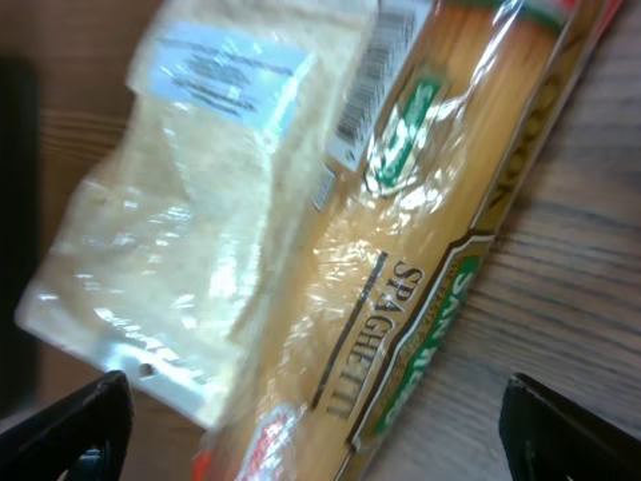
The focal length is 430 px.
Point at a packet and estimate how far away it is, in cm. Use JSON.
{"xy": [458, 94], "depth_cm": 10.0}
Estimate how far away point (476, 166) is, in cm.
10.5
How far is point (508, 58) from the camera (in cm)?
9.6
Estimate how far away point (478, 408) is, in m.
0.160
